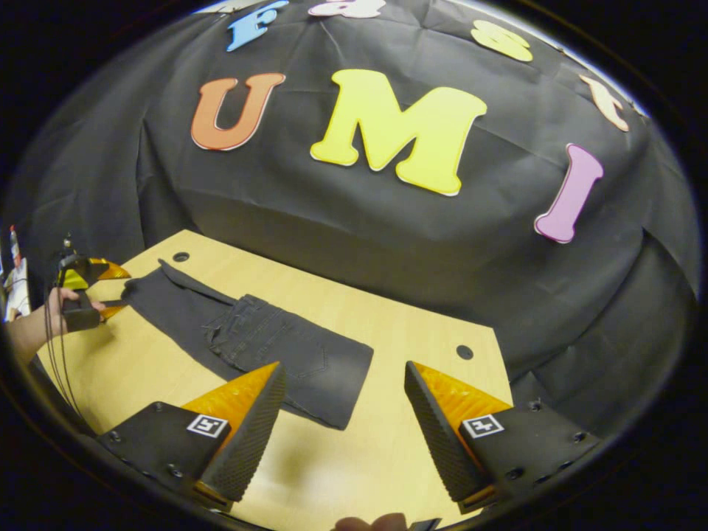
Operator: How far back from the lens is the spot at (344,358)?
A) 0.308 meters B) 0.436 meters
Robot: B) 0.436 meters
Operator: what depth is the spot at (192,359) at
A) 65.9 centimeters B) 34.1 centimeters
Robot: B) 34.1 centimeters
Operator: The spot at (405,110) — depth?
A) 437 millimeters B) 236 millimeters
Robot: A) 437 millimeters
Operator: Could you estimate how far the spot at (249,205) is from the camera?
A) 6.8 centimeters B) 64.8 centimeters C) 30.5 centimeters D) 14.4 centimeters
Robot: B) 64.8 centimeters
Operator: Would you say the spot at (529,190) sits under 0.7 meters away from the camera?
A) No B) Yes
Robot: B) Yes
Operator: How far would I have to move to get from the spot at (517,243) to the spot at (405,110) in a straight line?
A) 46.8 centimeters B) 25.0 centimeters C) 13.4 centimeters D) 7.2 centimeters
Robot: A) 46.8 centimeters
